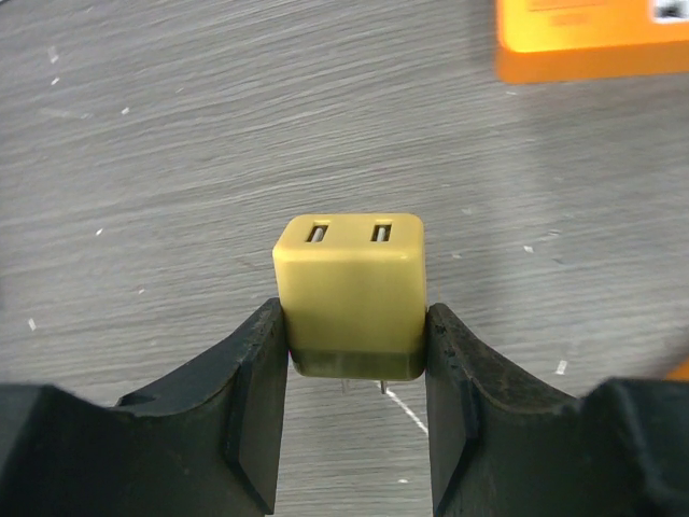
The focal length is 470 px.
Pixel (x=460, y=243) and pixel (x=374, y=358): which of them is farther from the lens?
Pixel (x=460, y=243).
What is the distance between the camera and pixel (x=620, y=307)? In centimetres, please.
20.9 cm.
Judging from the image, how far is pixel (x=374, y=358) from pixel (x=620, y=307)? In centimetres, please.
14.2 cm.
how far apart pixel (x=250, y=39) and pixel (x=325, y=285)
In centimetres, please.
19.9 cm.
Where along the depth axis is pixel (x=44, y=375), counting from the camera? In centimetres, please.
27.4 cm.
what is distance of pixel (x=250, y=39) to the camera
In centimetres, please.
26.5 cm.
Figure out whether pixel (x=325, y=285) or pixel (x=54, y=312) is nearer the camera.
Pixel (x=325, y=285).
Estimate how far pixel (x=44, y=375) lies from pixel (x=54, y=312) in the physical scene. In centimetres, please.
3.7 cm.
